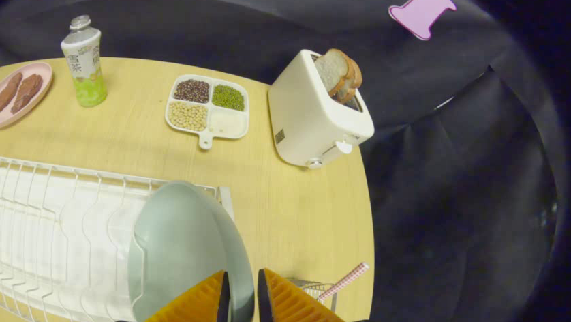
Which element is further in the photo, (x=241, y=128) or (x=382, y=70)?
(x=382, y=70)

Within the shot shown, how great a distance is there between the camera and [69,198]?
196 mm

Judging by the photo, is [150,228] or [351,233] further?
[351,233]

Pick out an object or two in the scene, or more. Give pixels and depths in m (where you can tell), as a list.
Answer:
- plate (184, 243)
- dish rack (35, 235)
- pink checked handle (345, 281): 0.234 m
- white toaster (311, 113): 0.335 m
- pink dish (16, 94)
- wooden table (294, 209): 0.404 m

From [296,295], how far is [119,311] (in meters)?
0.271

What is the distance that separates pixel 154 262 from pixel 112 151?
0.713ft

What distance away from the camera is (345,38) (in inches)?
18.18

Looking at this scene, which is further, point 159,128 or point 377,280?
point 377,280

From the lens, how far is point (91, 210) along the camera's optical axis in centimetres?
20.9

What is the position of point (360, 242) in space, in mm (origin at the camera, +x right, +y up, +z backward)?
(179, -204, -450)

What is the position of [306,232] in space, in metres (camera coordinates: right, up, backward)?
(0.044, -0.151, -0.393)

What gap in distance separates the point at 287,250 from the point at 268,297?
0.897 ft

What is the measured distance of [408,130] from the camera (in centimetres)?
81.3

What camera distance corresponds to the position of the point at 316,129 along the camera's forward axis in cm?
33.9

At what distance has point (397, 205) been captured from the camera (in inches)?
31.29

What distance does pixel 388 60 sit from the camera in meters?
0.525

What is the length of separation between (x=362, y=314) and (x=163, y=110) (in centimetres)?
66.8

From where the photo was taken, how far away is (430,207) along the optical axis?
2.190ft
